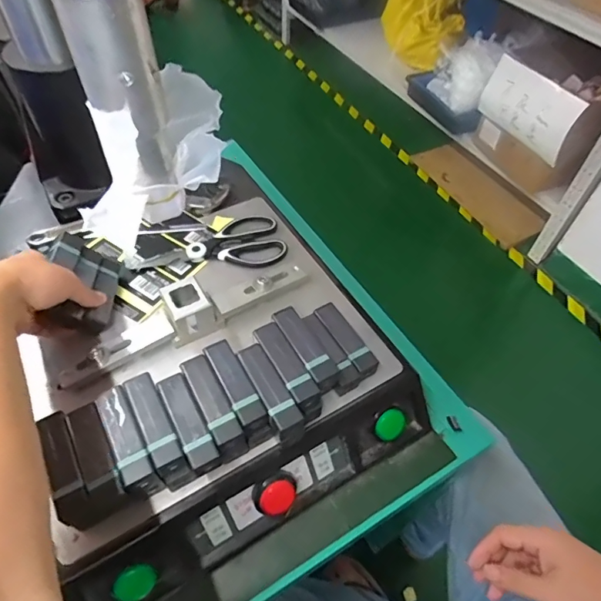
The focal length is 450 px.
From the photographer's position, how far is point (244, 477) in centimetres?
42.5

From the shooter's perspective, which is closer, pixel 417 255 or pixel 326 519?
pixel 326 519

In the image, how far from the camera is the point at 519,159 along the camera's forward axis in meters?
1.496

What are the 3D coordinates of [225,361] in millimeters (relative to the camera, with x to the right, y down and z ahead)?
(-71, 58, 429)

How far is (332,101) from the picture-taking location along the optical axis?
2299 mm

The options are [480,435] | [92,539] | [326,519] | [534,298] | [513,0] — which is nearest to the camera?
[92,539]

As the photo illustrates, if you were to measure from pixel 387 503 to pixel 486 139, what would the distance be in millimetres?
1499

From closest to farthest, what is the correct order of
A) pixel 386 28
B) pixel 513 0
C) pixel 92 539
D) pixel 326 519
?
pixel 92 539 < pixel 326 519 < pixel 513 0 < pixel 386 28

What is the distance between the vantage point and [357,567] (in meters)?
0.900

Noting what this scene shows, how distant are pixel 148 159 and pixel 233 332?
239 mm

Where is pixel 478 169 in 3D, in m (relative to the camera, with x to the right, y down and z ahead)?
(0.707, -0.521, 1.791)

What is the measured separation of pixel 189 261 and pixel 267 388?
0.752 feet

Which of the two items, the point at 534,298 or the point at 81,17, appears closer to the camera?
the point at 81,17

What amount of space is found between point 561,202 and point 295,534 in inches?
57.92

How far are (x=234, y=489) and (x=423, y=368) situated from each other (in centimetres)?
29.1

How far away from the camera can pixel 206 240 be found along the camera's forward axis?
58.6cm

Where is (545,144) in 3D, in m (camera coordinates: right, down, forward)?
(0.742, -0.473, 1.371)

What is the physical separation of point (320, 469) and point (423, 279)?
70.50 inches

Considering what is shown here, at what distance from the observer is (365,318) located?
531mm

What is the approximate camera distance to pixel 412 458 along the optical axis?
511mm

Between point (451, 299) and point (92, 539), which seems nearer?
point (92, 539)

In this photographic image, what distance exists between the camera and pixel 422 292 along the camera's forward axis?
7.119 ft

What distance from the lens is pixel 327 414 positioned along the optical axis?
0.452 meters
